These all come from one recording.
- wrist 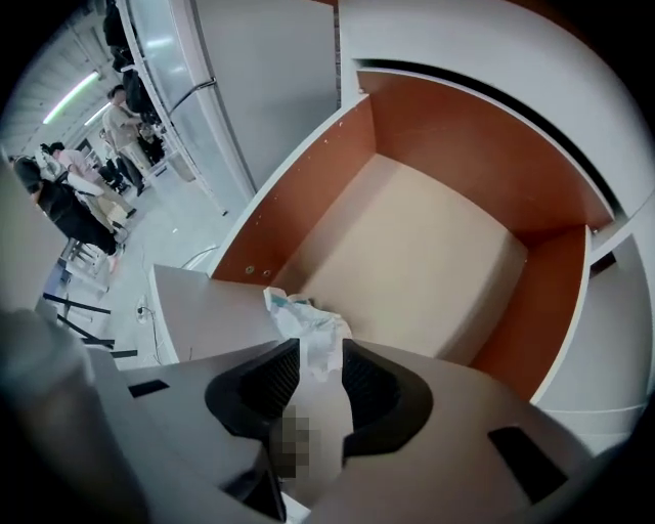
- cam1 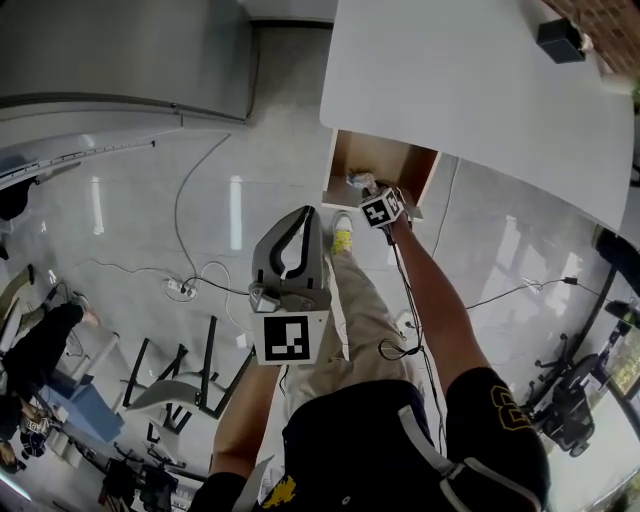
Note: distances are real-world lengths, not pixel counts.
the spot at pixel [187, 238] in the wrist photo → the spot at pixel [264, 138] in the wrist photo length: 106 centimetres
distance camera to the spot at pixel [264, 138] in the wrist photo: 40 centimetres
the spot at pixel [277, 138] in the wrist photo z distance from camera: 43 centimetres
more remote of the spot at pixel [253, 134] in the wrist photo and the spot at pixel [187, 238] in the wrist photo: The spot at pixel [187, 238] in the wrist photo
